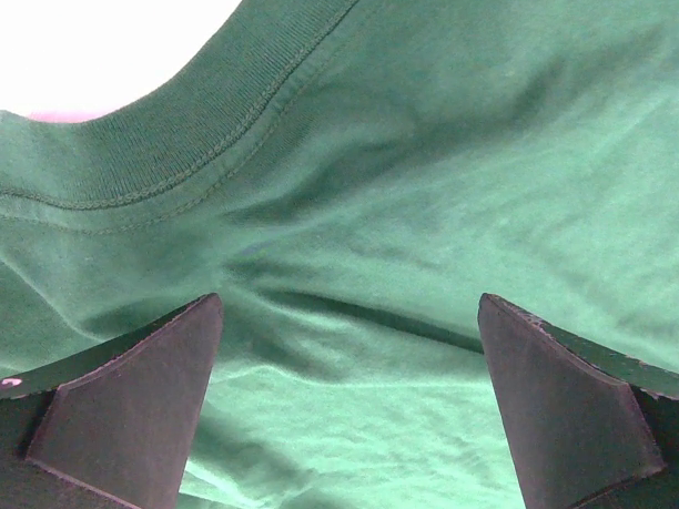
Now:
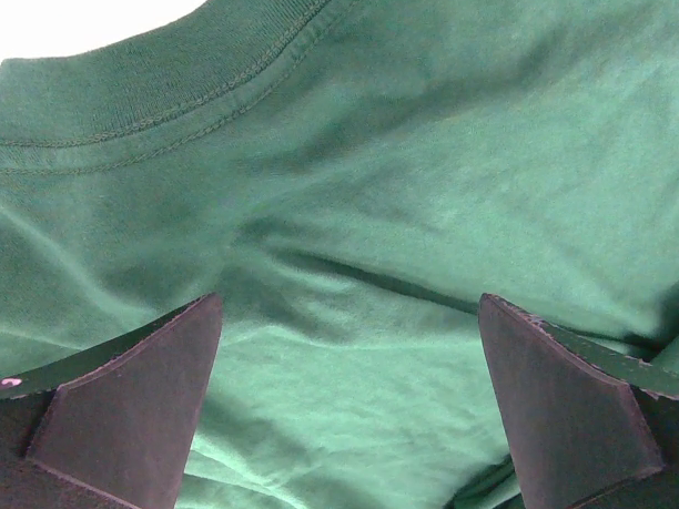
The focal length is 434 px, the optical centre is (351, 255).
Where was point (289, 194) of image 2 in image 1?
[278, 239]
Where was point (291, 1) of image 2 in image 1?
[269, 54]
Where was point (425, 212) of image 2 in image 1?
[420, 249]
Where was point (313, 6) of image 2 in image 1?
[293, 59]
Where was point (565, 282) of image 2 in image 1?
[570, 309]
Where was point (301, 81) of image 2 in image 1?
[284, 131]
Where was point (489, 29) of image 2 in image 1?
[481, 69]
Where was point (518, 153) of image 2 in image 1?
[517, 188]
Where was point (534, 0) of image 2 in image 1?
[528, 37]
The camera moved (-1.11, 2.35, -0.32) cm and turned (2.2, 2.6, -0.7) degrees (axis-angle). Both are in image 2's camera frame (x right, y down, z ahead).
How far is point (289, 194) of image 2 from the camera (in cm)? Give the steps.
Match in image 1: (278, 239)
Lens distortion: small
With the camera's turn undone = (278, 239) rotated by (-2.2, -2.6, 0.7) degrees = (258, 255)
Parallax in y = 255 − 194 = 61 px
Pixels from centre = 255 − 255 = 0 px
Depth = (focal length × move down − pixels from centre × move ahead) / parallax = (434 × 2.35 − 0 × (-0.32)) / 61 = (1019.9 − 0) / 61 = 1019.9 / 61 = 16.7 cm
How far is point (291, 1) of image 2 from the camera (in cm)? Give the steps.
Match in image 1: (269, 54)
Lens distortion: small
With the camera's turn undone = (269, 54) rotated by (-2.2, -2.6, 0.7) degrees = (252, 71)
Parallax in y = 71 − 1 = 70 px
Pixels from centre = 71 − 255 = -184 px
Depth = (focal length × move down − pixels from centre × move ahead) / parallax = (434 × 2.35 − (-184) × (-0.32)) / 70 = (1019.9 − 58.88) / 70 = 961.02 / 70 = 13.7 cm
